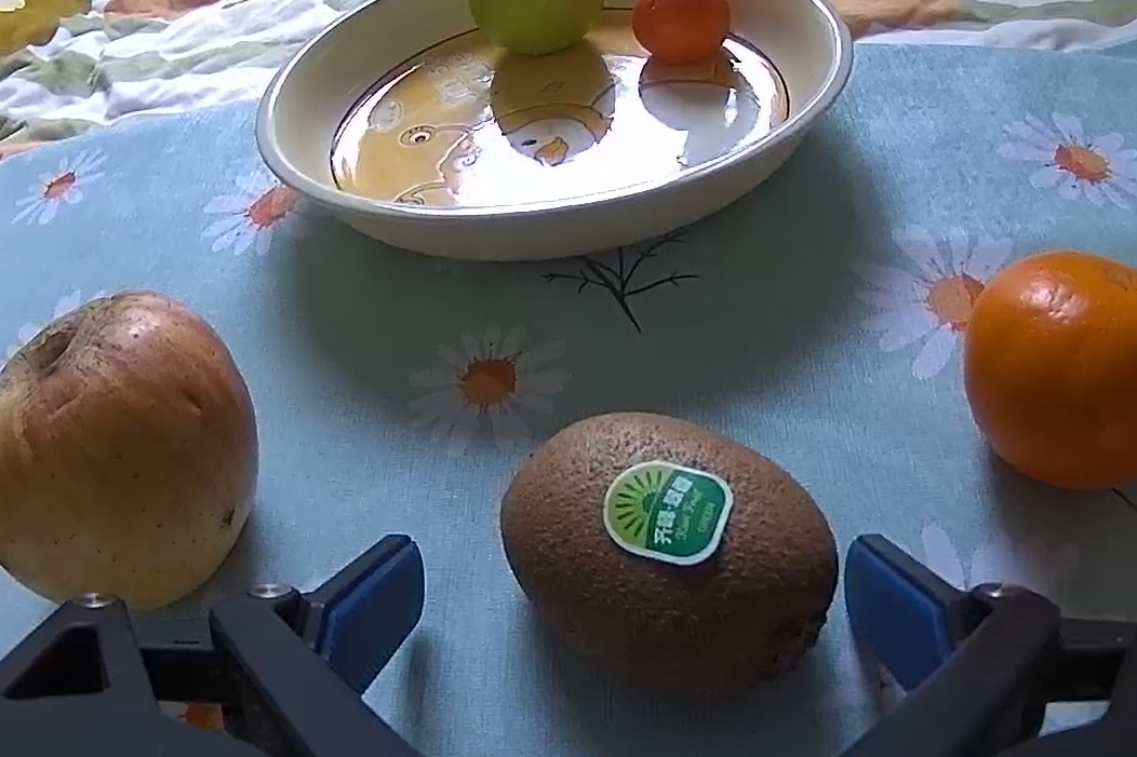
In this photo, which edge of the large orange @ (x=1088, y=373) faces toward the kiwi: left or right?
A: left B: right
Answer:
A
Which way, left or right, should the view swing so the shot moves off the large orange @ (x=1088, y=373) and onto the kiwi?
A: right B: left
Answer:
B
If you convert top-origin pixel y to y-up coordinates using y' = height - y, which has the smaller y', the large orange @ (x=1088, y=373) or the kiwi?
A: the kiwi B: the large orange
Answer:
A
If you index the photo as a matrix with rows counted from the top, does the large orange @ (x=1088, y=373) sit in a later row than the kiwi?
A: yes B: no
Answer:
B
